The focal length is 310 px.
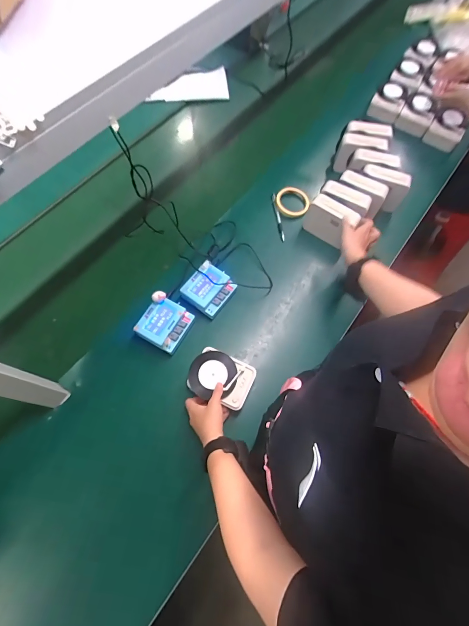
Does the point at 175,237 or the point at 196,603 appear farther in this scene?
the point at 196,603

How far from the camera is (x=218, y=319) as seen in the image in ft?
2.577

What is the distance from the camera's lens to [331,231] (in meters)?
0.788

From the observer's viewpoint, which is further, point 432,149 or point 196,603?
point 196,603

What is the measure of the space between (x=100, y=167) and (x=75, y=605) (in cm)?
97.7

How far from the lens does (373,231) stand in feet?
2.323

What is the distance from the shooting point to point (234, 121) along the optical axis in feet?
3.574

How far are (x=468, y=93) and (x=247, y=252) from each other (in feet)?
2.907

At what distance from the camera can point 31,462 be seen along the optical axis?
760 millimetres

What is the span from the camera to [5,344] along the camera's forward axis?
696 millimetres

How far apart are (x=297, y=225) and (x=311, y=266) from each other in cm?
12.5

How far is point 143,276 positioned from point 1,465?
0.561m

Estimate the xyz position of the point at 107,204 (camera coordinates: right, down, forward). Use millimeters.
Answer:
(-346, -296, 841)

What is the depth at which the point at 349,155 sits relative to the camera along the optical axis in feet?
2.818

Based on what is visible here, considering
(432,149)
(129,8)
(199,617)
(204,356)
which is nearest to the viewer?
(204,356)

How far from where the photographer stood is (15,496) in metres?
0.717

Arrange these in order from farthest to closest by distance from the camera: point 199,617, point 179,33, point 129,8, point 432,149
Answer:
point 199,617
point 432,149
point 129,8
point 179,33

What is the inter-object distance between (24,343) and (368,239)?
2.687 feet

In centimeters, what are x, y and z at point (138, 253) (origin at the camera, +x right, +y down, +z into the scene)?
(-24.6, -15.2, 78.9)

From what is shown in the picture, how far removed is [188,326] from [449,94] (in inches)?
40.88

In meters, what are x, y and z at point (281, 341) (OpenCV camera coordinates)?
(0.111, 0.066, 0.720)

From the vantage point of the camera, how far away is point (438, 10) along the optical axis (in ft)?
4.195

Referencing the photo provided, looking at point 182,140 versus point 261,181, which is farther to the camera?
point 182,140
